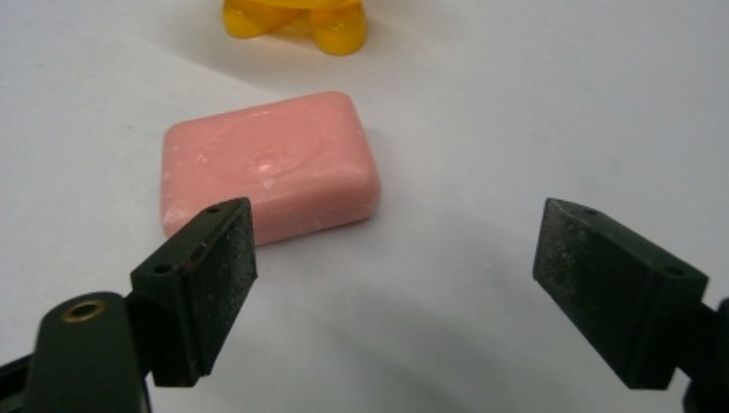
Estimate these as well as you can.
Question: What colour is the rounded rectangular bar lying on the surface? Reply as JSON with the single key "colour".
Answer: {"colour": "pink"}

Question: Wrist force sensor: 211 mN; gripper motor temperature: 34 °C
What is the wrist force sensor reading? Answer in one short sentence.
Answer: The wrist force sensor reads 211 mN.

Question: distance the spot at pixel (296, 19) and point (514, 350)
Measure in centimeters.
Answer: 21.2

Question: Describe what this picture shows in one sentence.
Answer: A pink bar that looks like soap lies on a pale surface near two black gripper fingers, with part of a shiny yellow object at the top edge.

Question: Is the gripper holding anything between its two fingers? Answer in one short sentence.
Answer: No, the gripper isn't holding anything.

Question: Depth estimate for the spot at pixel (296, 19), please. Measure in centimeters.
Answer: 22.6

